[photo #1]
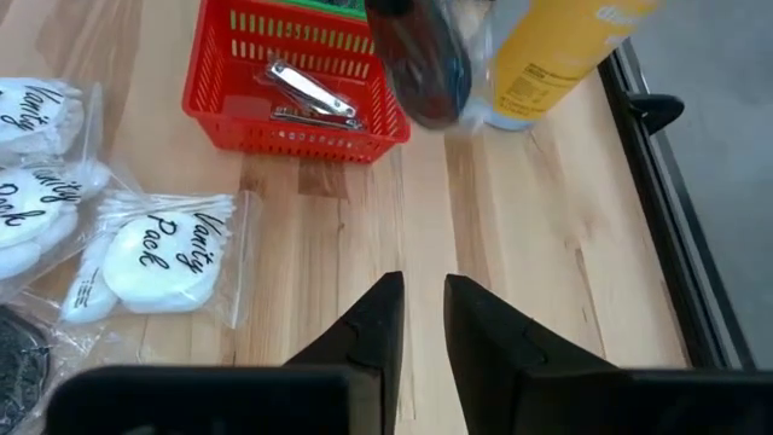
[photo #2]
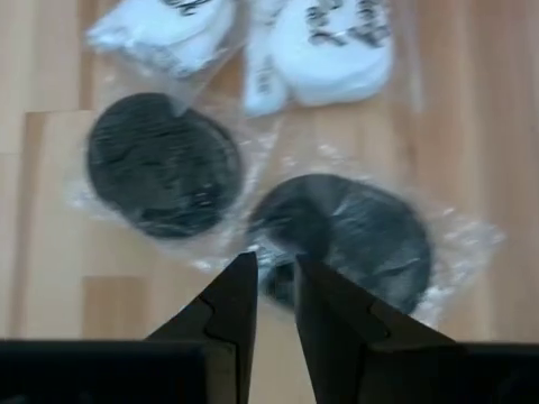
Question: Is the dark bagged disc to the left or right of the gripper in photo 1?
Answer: left

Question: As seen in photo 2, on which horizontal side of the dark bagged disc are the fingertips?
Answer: right

